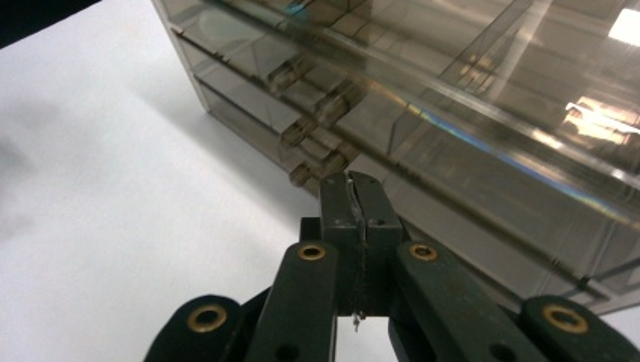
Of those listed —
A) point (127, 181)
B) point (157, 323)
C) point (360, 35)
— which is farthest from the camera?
point (360, 35)

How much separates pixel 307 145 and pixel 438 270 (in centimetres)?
9.8

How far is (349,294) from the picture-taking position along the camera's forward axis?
7.9 cm

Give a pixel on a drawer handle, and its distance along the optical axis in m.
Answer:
(329, 162), 0.145 m

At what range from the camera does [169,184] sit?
212mm

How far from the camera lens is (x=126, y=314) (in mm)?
170

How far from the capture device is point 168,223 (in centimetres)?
19.7

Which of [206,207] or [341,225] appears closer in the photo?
[341,225]

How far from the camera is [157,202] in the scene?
0.672 ft

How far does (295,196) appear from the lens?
200 millimetres

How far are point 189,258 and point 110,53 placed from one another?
0.726 ft

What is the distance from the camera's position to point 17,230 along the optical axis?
20.2 cm

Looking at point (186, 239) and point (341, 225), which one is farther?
point (186, 239)

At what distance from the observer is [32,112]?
256 mm

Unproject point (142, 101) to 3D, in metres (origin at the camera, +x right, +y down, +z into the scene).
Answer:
(-0.138, -0.062, 0.255)

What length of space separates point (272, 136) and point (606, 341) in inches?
6.34

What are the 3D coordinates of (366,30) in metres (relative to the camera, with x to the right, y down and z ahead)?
(0.037, -0.119, 0.259)

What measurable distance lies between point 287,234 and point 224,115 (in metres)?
0.09
